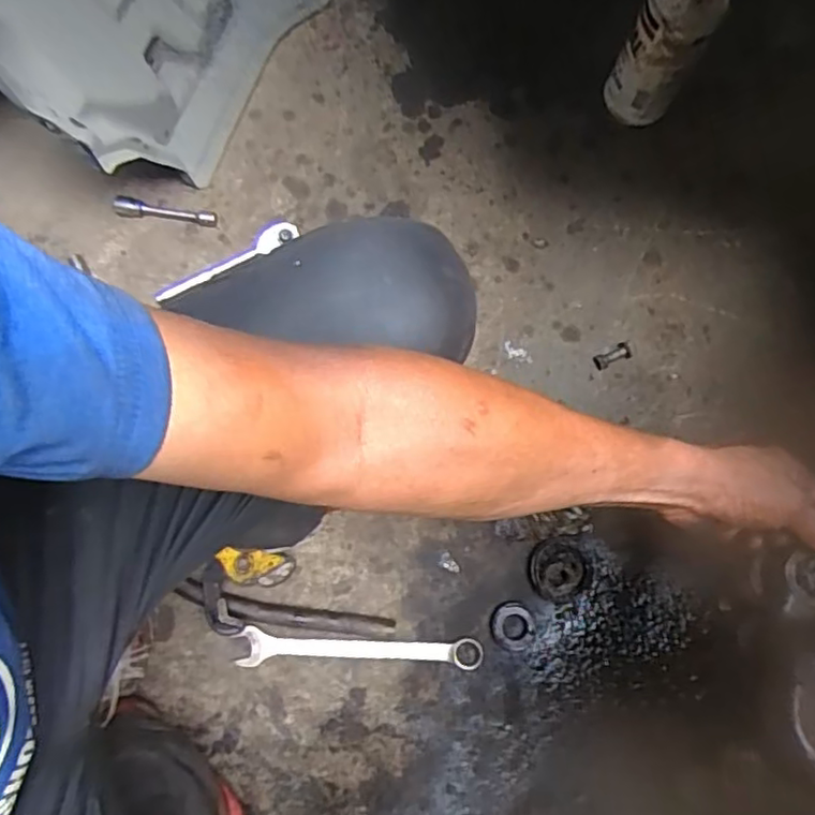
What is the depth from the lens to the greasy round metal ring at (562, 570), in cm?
76.5
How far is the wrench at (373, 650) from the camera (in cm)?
75.4
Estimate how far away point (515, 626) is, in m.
0.757
